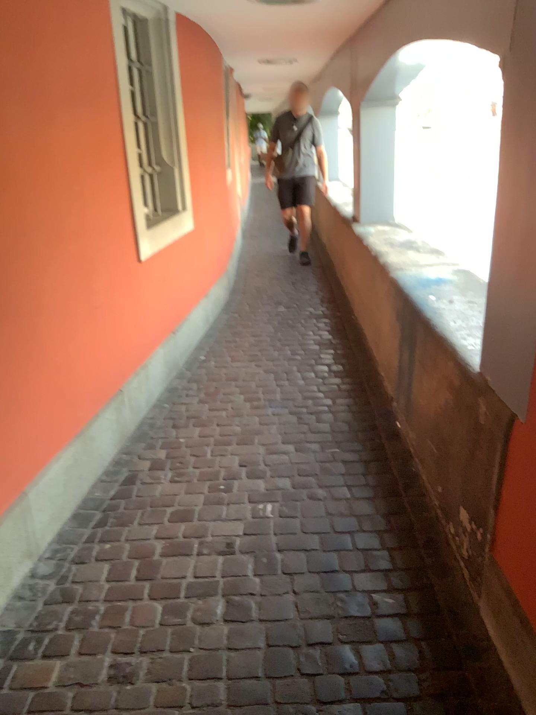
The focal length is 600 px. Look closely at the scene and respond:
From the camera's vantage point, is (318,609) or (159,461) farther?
(159,461)

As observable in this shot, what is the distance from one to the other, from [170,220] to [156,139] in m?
0.45

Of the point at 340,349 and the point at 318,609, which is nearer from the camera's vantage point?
the point at 318,609

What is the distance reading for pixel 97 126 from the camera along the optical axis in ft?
8.16

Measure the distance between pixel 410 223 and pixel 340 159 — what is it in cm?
102

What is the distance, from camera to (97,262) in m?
2.53

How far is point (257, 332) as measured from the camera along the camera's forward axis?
4156 millimetres

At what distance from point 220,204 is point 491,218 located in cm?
339

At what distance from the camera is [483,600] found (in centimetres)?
167

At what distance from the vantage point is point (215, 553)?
6.68ft

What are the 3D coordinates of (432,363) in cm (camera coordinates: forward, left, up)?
(217, -59, -3)

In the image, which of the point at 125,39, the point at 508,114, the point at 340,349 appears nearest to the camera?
the point at 508,114

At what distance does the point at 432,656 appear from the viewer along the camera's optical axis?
1.61 meters

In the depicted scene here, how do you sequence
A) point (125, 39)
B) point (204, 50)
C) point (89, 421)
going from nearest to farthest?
point (89, 421) → point (125, 39) → point (204, 50)

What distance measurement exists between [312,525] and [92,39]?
208cm

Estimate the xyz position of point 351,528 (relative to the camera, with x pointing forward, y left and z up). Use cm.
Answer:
(213, -29, -61)

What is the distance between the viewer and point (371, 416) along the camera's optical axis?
2.93 meters

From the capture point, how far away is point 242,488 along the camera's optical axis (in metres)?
2.39

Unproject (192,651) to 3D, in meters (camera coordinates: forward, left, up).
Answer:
(1.66, 0.21, -0.82)

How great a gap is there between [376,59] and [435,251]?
1.12 m

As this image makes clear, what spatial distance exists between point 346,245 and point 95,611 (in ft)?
10.8

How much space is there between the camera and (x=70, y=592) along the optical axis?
1.90 metres

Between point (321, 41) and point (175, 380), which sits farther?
point (321, 41)
